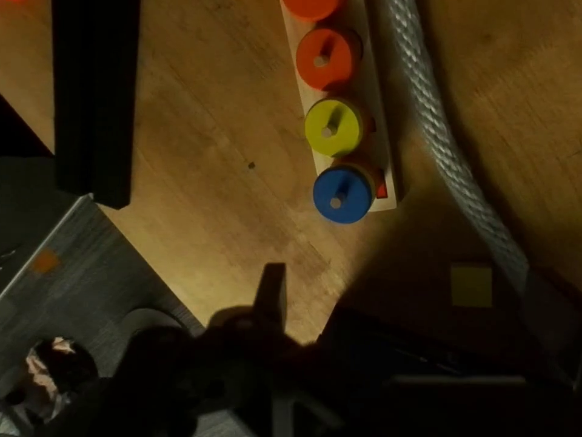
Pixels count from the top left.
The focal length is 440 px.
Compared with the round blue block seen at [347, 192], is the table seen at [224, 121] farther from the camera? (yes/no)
yes
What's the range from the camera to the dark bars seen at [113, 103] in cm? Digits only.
35.4
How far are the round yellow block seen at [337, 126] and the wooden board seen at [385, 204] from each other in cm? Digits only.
7.1
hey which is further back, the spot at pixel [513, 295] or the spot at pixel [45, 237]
spot at pixel [45, 237]
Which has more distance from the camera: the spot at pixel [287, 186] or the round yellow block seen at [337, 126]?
spot at pixel [287, 186]
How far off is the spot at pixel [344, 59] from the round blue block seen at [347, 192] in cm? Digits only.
7.9
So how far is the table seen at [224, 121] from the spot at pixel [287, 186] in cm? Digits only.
6.8
